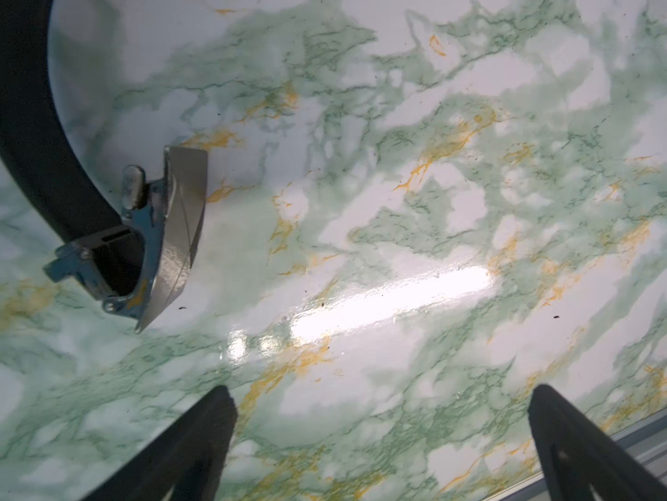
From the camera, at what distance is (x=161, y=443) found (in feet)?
0.256

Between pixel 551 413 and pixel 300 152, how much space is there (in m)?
0.143

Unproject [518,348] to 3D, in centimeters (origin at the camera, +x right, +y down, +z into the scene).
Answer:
(14.1, 6.9, 22.1)

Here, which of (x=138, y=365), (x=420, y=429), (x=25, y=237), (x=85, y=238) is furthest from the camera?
(x=420, y=429)

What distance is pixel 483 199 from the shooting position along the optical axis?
185 mm

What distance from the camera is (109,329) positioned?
0.171m

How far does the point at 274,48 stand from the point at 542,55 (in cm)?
15.8

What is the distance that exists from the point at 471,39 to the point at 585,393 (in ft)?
0.925

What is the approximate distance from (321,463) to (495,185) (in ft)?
0.668

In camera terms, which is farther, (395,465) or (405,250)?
(395,465)

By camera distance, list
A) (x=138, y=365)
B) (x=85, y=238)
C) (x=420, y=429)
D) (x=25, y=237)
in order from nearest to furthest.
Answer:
(x=85, y=238) < (x=25, y=237) < (x=138, y=365) < (x=420, y=429)

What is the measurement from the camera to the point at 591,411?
0.254 m

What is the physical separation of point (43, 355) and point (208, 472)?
12.6 centimetres

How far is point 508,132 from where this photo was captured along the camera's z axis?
0.574 ft

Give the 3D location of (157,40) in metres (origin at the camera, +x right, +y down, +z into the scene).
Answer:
(-0.075, -0.086, 0.140)

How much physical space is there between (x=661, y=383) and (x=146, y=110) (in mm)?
454

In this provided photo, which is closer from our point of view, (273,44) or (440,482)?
(273,44)

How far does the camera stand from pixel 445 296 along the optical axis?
198 mm

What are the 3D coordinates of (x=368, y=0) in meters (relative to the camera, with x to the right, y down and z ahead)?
(0.018, -0.117, 0.146)

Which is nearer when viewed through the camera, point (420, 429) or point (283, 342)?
point (283, 342)

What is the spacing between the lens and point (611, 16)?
0.165 m

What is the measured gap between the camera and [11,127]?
0.135 metres

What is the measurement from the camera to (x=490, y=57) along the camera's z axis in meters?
0.162
